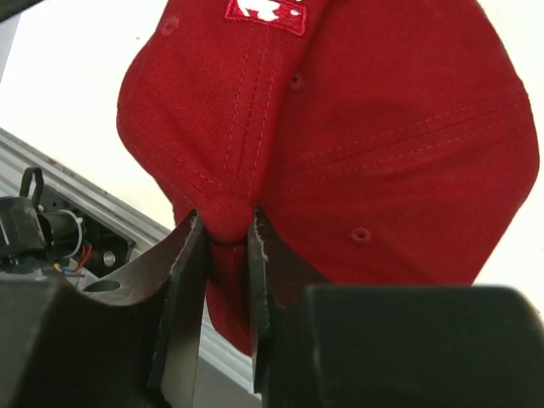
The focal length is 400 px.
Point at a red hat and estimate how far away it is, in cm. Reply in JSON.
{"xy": [356, 107], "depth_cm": 15.1}
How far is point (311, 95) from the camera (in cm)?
15.3
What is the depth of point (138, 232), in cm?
51.2
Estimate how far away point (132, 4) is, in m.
0.534
